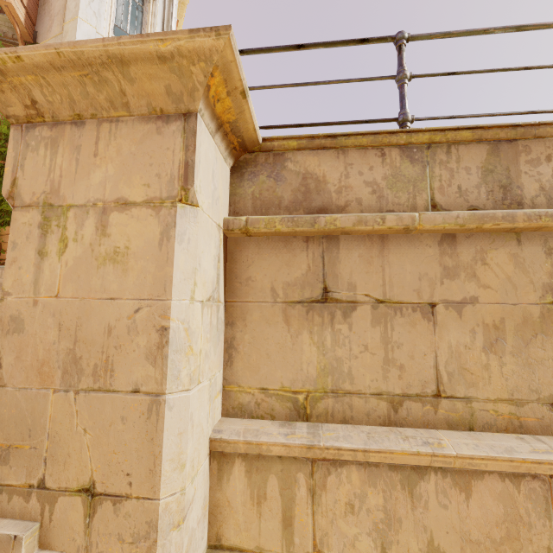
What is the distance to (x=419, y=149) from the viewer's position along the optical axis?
204 cm

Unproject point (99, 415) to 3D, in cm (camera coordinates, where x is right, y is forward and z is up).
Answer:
(-89, 139, -70)

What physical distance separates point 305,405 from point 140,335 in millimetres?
1178

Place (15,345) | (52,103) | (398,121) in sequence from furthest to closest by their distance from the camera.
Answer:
(398,121)
(52,103)
(15,345)

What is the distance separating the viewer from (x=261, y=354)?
1.98 meters

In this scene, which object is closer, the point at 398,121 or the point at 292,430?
the point at 292,430

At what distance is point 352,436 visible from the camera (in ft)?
5.55

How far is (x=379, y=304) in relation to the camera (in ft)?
6.34

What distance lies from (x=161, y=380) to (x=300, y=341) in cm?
95

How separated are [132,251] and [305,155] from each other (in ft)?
4.70

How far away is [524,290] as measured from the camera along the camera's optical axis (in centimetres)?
184

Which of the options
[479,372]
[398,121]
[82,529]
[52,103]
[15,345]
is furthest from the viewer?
[398,121]

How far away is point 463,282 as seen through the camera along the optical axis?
6.21 feet

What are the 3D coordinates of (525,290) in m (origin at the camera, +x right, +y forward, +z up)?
(1.66, 1.84, -0.10)

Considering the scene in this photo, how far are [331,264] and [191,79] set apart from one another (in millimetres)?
1387

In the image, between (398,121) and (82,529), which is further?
(398,121)

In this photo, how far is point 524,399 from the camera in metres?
1.76

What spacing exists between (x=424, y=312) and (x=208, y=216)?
1572mm

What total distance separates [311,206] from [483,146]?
1.30 m

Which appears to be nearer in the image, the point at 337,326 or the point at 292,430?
the point at 292,430

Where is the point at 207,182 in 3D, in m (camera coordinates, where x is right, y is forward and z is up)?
(-0.42, 1.69, 0.57)

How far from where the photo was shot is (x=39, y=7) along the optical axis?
10.2m

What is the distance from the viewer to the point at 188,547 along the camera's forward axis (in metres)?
1.42
